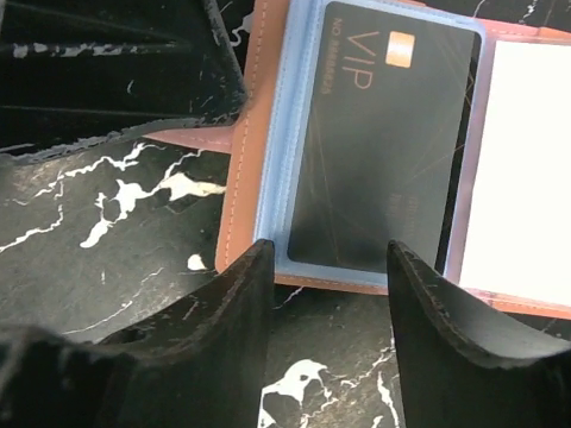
Q1. What length does the dark card have, in cm?
A1. approximately 8.4 cm

Q2. Can the hand, opened 9.7 cm, get around the dark card? Answer yes or no.
A2. yes

